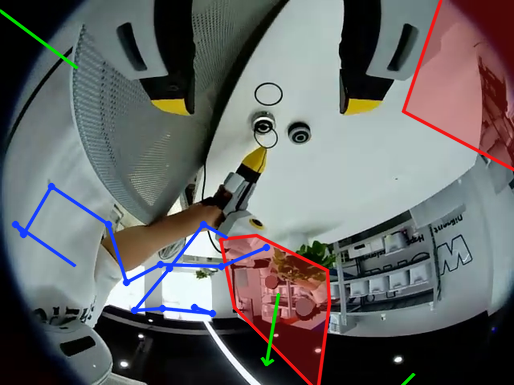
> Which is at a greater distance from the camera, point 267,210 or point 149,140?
point 267,210
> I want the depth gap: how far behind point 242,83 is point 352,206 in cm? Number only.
43.5
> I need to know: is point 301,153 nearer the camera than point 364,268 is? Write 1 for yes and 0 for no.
1
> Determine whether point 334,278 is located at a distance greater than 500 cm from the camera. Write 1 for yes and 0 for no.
0
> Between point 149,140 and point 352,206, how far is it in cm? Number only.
73.3
